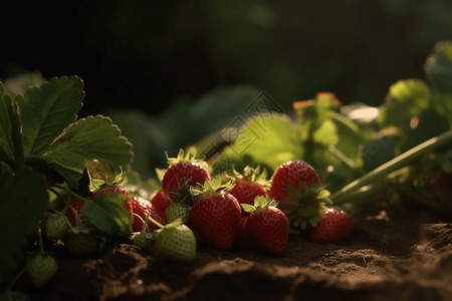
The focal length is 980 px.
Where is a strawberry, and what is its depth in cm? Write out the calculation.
Position in the image: (215, 215)
Endpoints: (208, 181), (223, 249)
Size in the image = √((223 − 208)² + (249 − 181)²) = 70 px
Physical size ≈ 4.1 cm
Distance from the camera = focal length × physical size ÷ size in the image = 980 × 4.1 ÷ 70 = 57.4 cm
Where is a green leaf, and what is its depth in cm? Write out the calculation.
Position in the image: (89, 147)
Endpoints: (44, 156), (127, 139)
Size in the image = √((127 − 44)² + (156 − 139)²) = 85 px
Physical size ≈ 5.1 cm
Distance from the camera = focal length × physical size ÷ size in the image = 980 × 5.1 ÷ 85 = 58.8 cm
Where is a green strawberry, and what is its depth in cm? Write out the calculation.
Position in the image: (176, 242)
Endpoints: (151, 219), (195, 257)
Size in the image = √((195 − 151)² + (257 − 219)²) = 58 px
Physical size ≈ 3.2 cm
Distance from the camera = focal length × physical size ÷ size in the image = 980 × 3.2 ÷ 58 = 54.1 cm
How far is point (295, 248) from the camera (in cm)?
60.4
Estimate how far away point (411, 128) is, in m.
0.79
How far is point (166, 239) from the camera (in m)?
0.53
